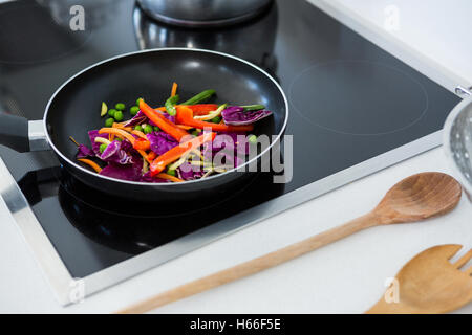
Operator: the depth at the wooden spoon handle located at (252, 266)? (Unit: mm)
Robot: 658
Operator: How far away from the viewer does the wooden spoon located at (389, 210) sit? (Unit: mm)
Robot: 694
Operator: Which is nearer to the camera, would you say: point (35, 31) or point (199, 88)?
Robot: point (199, 88)
Operator: Depth to the green bean located at (200, 97), please. (Unit: mm)
Robot: 806
Operator: distance from camera to point (41, 246)? (Unit: mm)
Robot: 680
Operator: Work out how far point (287, 160) is from the camera's viewpoint. (Unit: mm)
Robot: 757
